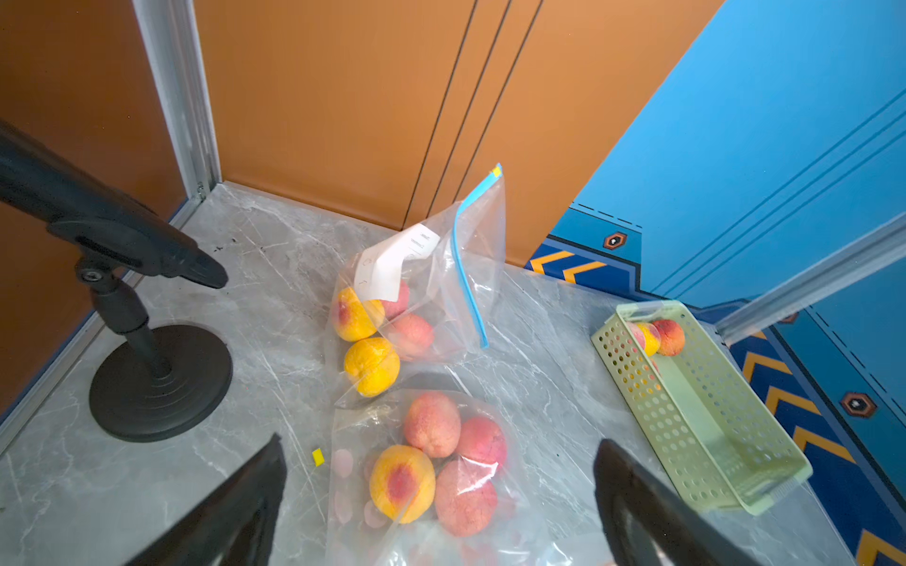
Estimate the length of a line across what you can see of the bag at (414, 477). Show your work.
Physical size ~ 23.5 cm
Edge pixels: (331, 477), (524, 477)
Size in pixels = 524 - 331 = 193 px
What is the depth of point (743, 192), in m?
0.557
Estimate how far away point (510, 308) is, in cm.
58.0
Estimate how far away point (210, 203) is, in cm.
49.2
